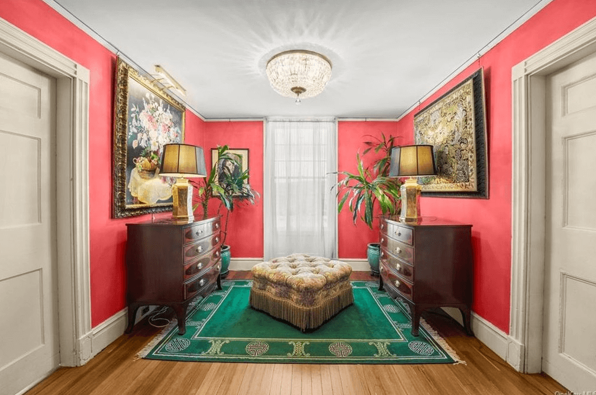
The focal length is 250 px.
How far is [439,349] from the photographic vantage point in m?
2.02

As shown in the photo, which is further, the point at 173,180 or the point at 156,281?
the point at 173,180

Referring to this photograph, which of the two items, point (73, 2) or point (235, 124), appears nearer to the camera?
point (73, 2)

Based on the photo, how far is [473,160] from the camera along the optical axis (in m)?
2.27

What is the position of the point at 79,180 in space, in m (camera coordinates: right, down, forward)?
(-1.61, -0.13, 1.83)

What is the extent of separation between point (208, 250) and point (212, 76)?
73.9 inches

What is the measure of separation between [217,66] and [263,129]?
170 centimetres

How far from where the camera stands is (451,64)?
2.43 metres

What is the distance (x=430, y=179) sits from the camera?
295cm

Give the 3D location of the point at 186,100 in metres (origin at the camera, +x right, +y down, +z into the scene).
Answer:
(-1.52, -1.32, 3.36)

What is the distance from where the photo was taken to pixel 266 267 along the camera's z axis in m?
2.63

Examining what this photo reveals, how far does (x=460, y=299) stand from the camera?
2187 mm

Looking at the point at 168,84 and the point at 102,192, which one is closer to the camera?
the point at 102,192

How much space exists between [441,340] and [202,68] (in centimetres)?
340

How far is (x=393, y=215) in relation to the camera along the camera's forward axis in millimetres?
3087

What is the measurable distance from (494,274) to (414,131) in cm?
206

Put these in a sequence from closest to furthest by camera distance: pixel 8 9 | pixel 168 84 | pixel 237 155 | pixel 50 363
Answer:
pixel 8 9 → pixel 50 363 → pixel 168 84 → pixel 237 155

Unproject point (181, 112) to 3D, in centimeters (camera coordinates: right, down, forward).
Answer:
(-153, -111, 325)

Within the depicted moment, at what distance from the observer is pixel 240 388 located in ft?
5.28

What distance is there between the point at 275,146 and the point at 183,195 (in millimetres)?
2026

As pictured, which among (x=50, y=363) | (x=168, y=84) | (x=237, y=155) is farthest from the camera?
(x=237, y=155)

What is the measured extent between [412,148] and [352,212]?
63.9 inches

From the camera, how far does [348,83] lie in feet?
9.35
